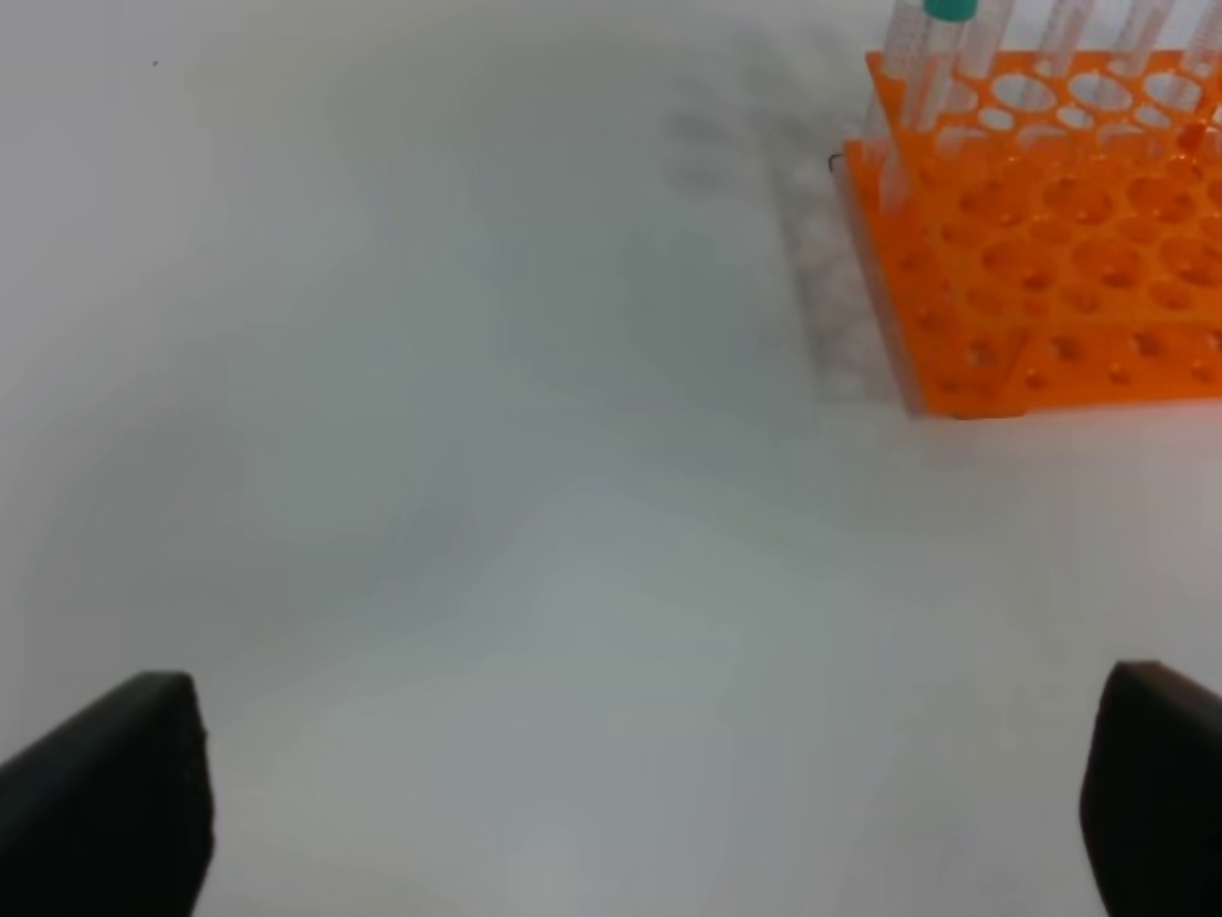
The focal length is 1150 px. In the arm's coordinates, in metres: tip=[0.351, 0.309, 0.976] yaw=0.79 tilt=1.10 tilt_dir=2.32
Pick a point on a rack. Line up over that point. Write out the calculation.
Rack: pixel (1070, 251)
Where the gripper would land: below the image
Offset right in the image: about 0.204 m
Offset up in the image: about 0.323 m
Image right, in the arm's axes = (cos(yaw), sin(yaw)) = (cos(0.79), sin(0.79)) = (0.704, 0.710)
Image up, in the arm's axes = (-sin(yaw), cos(yaw)) = (-0.710, 0.704)
Move = offset right * image right + offset up * image up = 0.204 * (0.704, 0.710) + 0.323 * (-0.710, 0.704) = (-0.086, 0.372) m
New position = tip + move = (0.351, 0.309) + (-0.086, 0.372) = (0.265, 0.681) m
Length of the move = sqrt((-0.086)^2 + 0.372^2) = 0.382 m
Already lined up (within 0.02 m)? 0.382 >= 0.02, so no
